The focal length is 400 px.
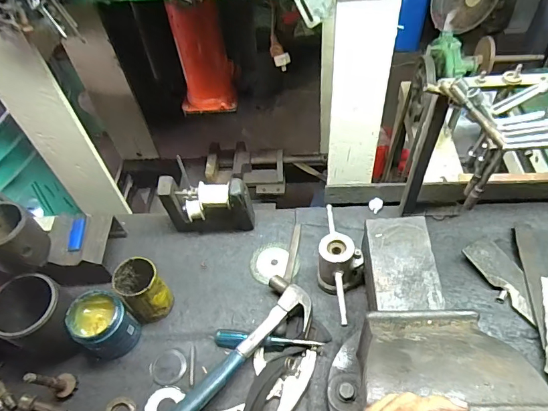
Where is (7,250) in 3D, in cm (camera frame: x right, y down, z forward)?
(-43.7, 7.8, 67.1)

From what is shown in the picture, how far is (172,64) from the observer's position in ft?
3.25

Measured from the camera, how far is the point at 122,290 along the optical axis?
0.72 meters

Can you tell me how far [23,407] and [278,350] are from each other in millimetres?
442

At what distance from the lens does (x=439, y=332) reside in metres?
0.50

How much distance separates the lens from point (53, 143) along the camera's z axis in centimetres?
93.0

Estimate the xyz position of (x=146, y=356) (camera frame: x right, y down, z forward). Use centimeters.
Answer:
(-23.0, 27.5, 70.8)

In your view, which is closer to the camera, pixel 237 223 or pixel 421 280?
pixel 421 280

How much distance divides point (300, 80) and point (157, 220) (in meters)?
1.82

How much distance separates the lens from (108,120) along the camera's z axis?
128.4 cm

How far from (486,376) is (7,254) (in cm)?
72.7

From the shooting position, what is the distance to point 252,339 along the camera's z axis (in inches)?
26.32

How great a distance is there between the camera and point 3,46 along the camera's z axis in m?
0.78

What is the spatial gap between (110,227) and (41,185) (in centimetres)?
61.1

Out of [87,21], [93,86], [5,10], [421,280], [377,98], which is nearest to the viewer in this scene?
[421,280]

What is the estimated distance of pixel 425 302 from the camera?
0.57m

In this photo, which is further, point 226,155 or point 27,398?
point 226,155

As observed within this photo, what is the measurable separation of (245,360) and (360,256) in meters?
0.28

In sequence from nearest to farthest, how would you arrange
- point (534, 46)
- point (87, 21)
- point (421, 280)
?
point (421, 280) < point (87, 21) < point (534, 46)

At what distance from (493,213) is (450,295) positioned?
0.738ft

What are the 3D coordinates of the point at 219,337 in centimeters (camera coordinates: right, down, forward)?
(-9.8, 23.9, 70.4)

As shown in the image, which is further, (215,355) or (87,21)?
(87,21)

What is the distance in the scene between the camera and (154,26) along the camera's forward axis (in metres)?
0.92
